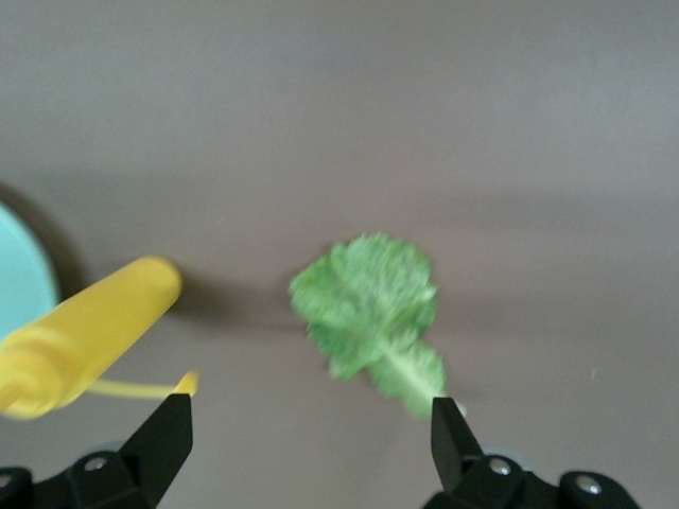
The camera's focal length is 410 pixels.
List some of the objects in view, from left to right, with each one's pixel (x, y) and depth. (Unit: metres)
1. light blue plate: [29, 284], 0.343 m
2. yellow squeeze bottle: [49, 362], 0.205 m
3. green lettuce leaf: [368, 303], 0.326 m

